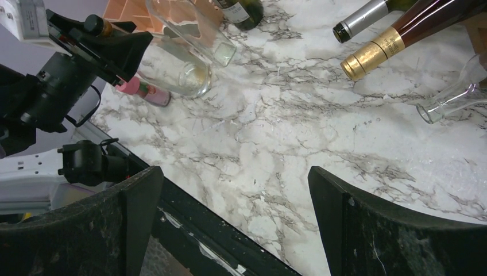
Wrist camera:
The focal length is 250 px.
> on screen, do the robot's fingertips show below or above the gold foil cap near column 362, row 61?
below
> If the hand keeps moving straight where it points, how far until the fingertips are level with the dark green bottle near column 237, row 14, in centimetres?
41.1
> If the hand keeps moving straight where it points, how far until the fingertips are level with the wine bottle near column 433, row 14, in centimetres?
17.2
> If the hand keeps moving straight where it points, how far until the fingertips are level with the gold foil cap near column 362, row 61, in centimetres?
16.1
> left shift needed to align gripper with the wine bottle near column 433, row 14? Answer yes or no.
no
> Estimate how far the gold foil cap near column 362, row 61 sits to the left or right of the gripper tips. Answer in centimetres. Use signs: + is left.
-13.7
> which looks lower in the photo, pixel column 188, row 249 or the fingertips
pixel column 188, row 249
